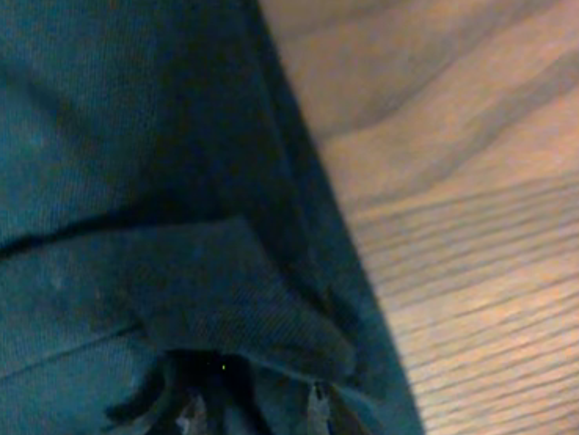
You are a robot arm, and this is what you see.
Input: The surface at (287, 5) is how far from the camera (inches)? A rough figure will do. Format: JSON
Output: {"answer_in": 5}
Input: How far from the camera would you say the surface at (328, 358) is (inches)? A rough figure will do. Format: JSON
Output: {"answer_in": 5}
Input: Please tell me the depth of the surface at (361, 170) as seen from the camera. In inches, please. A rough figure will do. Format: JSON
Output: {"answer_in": 5}
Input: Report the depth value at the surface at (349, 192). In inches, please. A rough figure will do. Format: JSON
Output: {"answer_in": 5}
